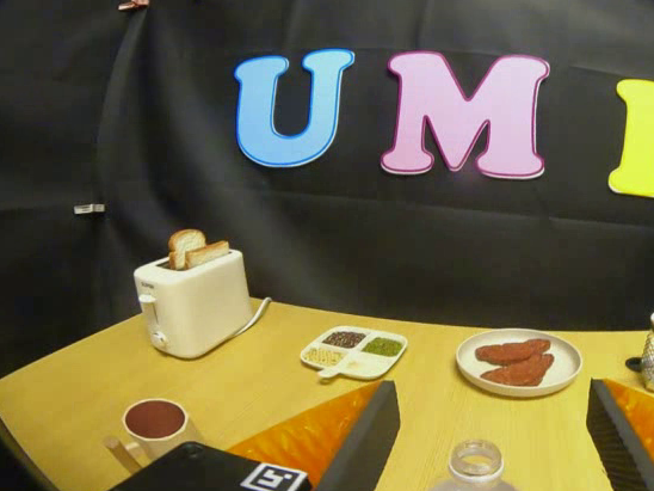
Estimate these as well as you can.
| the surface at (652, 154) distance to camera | 583 mm. |
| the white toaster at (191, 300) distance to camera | 635 mm. |
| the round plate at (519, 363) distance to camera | 514 mm. |
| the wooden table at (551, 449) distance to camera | 327 mm. |
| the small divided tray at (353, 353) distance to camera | 617 mm. |
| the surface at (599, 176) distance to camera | 641 mm. |
